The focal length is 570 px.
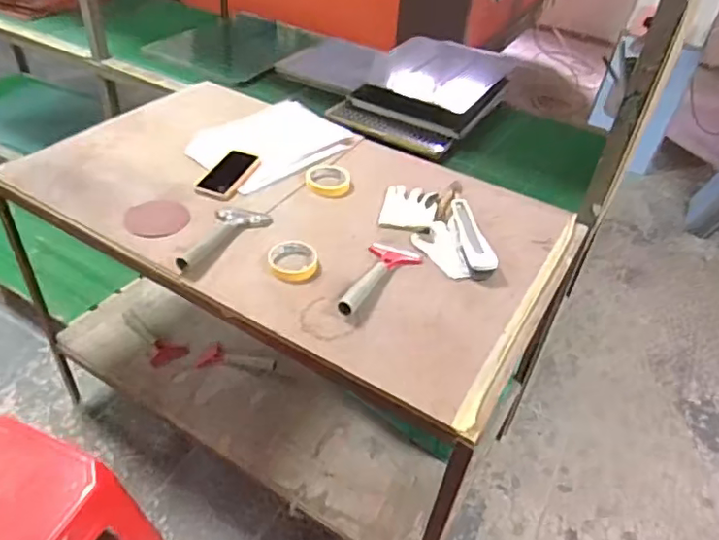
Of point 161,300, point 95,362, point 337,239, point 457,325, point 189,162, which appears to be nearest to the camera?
point 457,325

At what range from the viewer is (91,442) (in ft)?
5.196

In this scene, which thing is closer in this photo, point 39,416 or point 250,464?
point 250,464

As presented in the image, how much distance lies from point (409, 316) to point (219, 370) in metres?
0.716

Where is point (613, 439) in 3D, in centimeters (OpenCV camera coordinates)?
(77.5, 51.6, 172.8)

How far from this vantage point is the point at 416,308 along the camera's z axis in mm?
951

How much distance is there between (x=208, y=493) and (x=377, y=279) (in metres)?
0.893

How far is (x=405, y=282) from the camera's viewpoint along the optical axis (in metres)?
0.996

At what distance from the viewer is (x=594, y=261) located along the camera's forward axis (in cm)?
248.6

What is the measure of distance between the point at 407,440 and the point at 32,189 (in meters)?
1.014

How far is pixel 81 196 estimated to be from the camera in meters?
1.136

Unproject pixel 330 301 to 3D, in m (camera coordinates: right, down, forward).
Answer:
(-0.049, 0.053, 0.958)

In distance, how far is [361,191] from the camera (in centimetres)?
122.4

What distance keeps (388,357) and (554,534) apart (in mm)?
938

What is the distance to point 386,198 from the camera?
121.2cm

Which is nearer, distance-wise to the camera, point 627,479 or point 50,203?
point 50,203

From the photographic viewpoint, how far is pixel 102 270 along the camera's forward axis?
6.612 ft

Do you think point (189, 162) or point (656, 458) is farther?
point (656, 458)

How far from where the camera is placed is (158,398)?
54.89 inches

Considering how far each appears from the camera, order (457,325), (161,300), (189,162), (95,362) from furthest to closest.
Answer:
1. (161,300)
2. (95,362)
3. (189,162)
4. (457,325)

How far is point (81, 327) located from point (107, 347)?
194mm

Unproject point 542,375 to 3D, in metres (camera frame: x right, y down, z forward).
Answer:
(0.600, 0.344, 1.853)

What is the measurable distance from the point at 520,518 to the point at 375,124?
1124 millimetres
